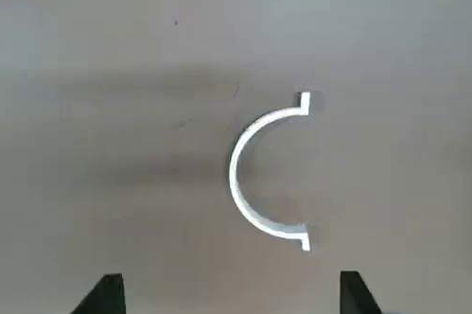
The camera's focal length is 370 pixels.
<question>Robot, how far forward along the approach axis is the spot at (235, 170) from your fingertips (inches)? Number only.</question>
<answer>11.0</answer>
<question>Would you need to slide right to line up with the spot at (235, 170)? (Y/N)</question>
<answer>N</answer>
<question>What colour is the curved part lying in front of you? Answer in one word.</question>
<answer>White</answer>
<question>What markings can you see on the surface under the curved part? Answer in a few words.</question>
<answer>Faint, blurry dark streaks</answer>
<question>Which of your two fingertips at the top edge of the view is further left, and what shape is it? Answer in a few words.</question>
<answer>Both fingertips are at the bottom edge.</answer>
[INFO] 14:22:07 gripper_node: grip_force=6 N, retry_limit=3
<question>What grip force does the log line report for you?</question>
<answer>The log line reports a grip force of 6 N.</answer>
